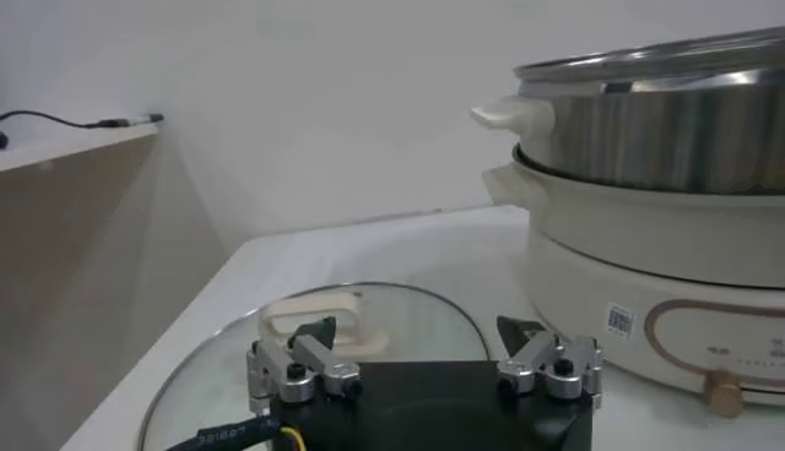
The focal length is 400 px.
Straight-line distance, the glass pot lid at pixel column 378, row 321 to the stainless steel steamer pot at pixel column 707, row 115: 305 millimetres.
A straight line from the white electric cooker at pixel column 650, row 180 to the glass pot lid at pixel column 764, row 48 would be 77 millimetres long.
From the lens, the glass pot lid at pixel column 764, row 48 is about 184 millimetres away.
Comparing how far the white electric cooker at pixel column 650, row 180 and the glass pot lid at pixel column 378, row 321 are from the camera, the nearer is the white electric cooker.
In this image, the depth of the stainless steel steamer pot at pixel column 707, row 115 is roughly 206 millimetres.
